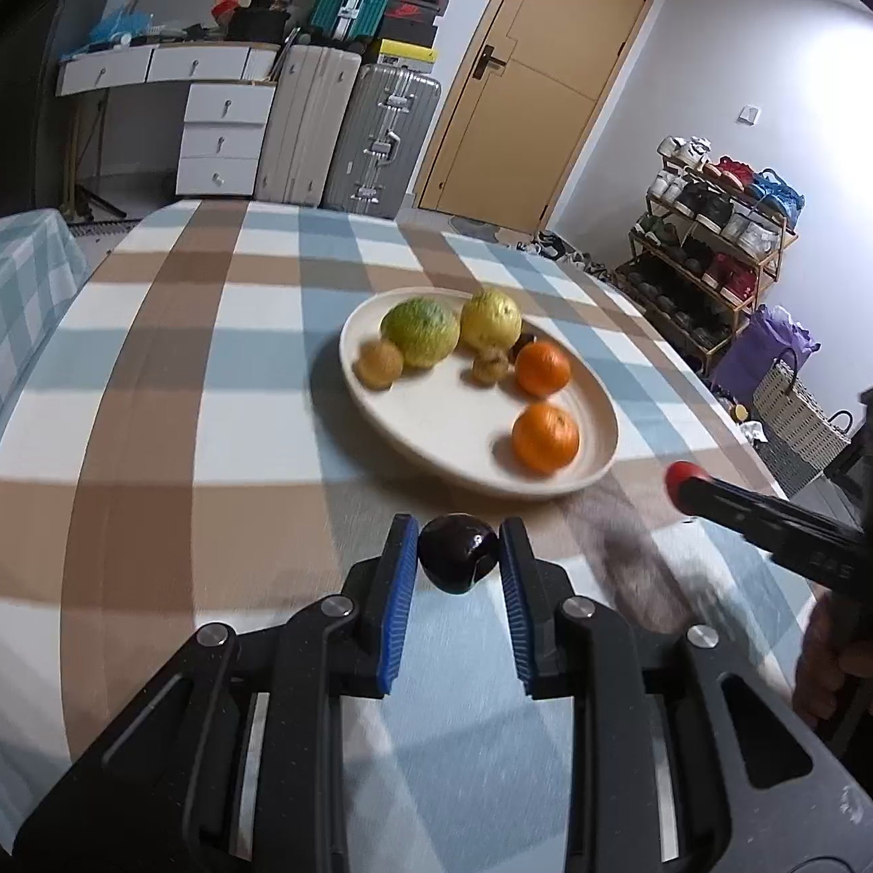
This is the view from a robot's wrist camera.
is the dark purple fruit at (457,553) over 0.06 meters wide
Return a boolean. false
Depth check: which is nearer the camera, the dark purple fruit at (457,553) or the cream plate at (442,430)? the dark purple fruit
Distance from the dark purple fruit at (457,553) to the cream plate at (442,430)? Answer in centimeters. 13.8 centimeters
